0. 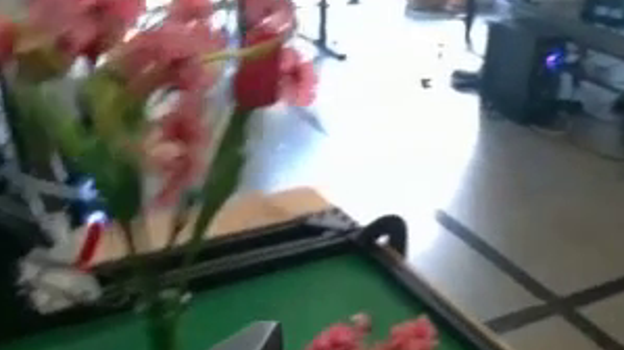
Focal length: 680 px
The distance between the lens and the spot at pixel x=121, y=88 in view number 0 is 35 centimeters.
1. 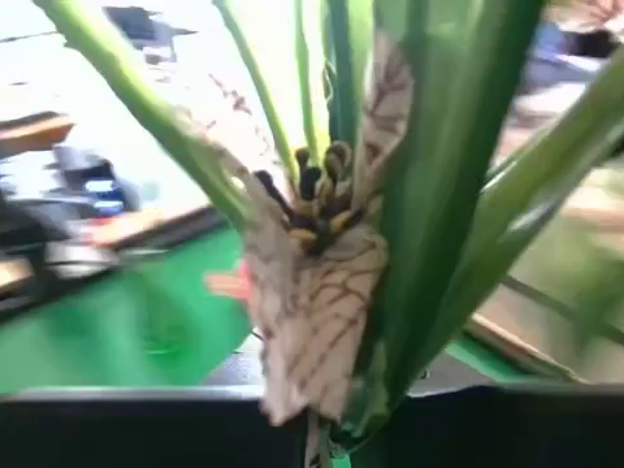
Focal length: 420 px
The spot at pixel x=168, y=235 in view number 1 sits 70 centimeters from the camera.
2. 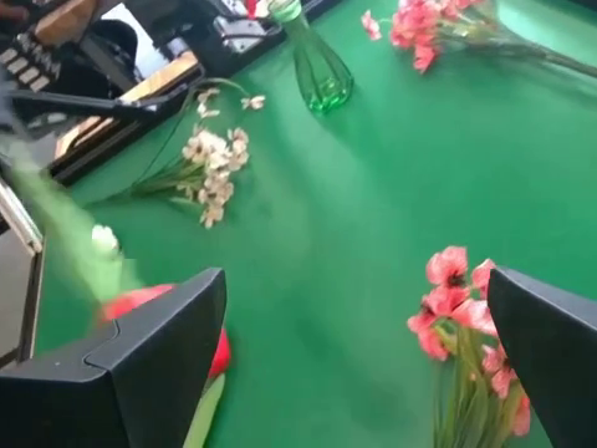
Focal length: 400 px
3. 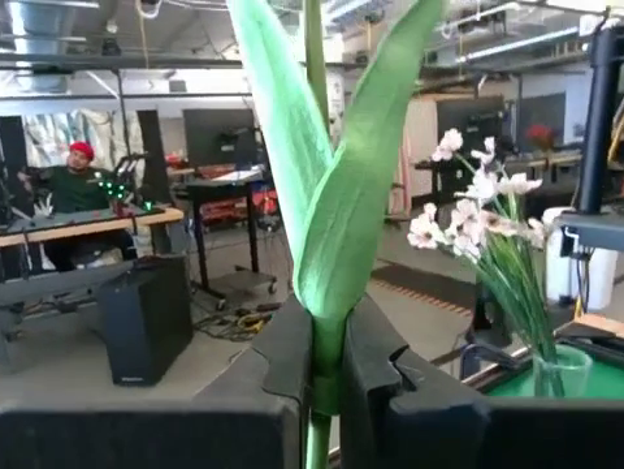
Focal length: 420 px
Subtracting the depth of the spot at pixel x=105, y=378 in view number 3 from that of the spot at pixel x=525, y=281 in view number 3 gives -181 centimeters.
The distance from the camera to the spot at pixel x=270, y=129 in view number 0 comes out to 352 centimeters.
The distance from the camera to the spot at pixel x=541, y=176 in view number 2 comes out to 31 centimeters.
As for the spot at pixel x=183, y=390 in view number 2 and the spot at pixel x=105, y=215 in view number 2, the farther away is the spot at pixel x=105, y=215 in view number 2.
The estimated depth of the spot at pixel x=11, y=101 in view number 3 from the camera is 384 centimeters.
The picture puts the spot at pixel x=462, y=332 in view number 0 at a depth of 63 centimeters.
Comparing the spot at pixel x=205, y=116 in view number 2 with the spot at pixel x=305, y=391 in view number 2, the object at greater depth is the spot at pixel x=205, y=116 in view number 2.
